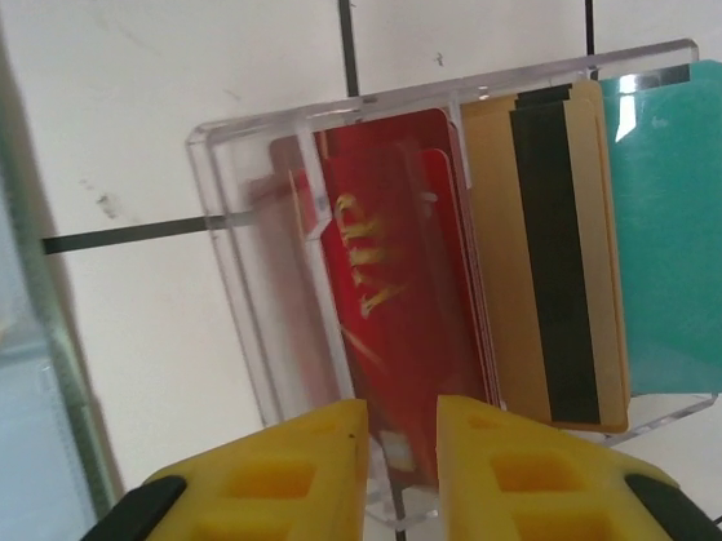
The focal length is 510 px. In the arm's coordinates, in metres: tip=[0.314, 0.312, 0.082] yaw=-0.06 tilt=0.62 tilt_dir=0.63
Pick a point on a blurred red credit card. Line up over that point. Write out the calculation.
Blurred red credit card: at (399, 296)
Where the gripper would land: (336, 371)
Offset right in the image ≈ 0.014 m
Offset up in the image ≈ 0.018 m
Image right, in the arm's axes = (cos(yaw), sin(yaw)) = (cos(-0.06), sin(-0.06)) = (0.998, -0.060)
Image up, in the arm's axes = (-sin(yaw), cos(yaw)) = (0.060, 0.998)
Move = offset right * image right + offset up * image up = 0.014 * (0.998, -0.060) + 0.018 * (0.060, 0.998) = (0.015, 0.017) m
Goal = tip + move = (0.314, 0.312) + (0.015, 0.017) = (0.329, 0.329) m
Distance to move = sqrt(0.015^2 + 0.017^2) = 0.023 m
Lined up to begin with (within 0.02 m)? 0.023 >= 0.02, so no
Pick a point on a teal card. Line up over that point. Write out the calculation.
Teal card: at (670, 218)
Where the gripper would land: (336, 371)
Offset right in the image ≈ 0.080 m
Offset up in the image ≈ 0.035 m
Image right, in the arm's axes = (cos(yaw), sin(yaw)) = (cos(-0.06), sin(-0.06)) = (0.998, -0.060)
Image up, in the arm's axes = (-sin(yaw), cos(yaw)) = (0.060, 0.998)
Move = offset right * image right + offset up * image up = 0.080 * (0.998, -0.060) + 0.035 * (0.060, 0.998) = (0.082, 0.030) m
Goal = tip + move = (0.314, 0.312) + (0.082, 0.030) = (0.396, 0.342) m
Distance to move = sqrt(0.082^2 + 0.030^2) = 0.087 m
Lined up to begin with (within 0.02 m)? 0.087 >= 0.02, so no
